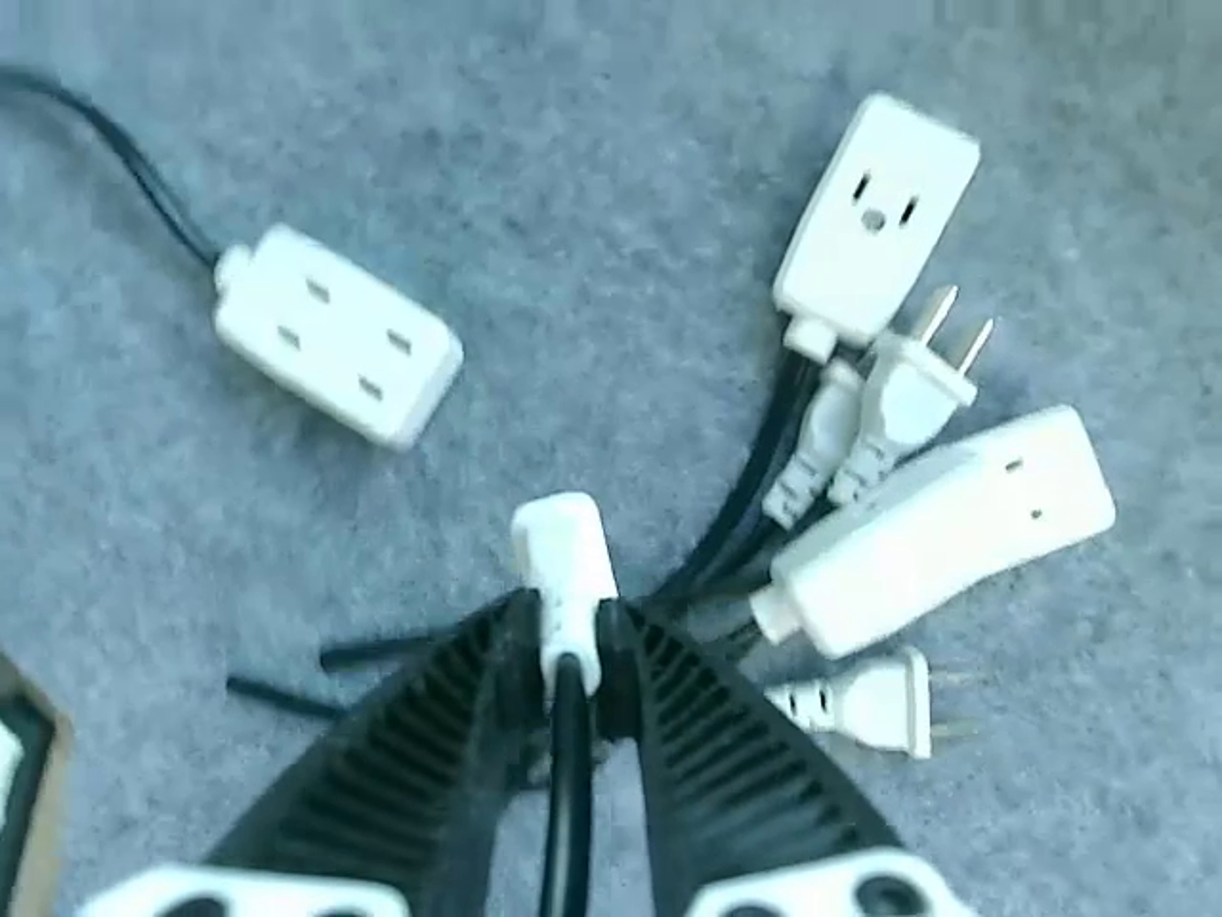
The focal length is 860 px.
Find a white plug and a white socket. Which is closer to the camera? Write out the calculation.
White plug: at (562, 562), depth ≈ 13.5 cm
White socket: at (335, 335), depth ≈ 18.9 cm
Depths: 13.5 < 18.9
Answer: white plug
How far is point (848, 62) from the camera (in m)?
0.216
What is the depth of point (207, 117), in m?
0.209
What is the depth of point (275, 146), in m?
0.209
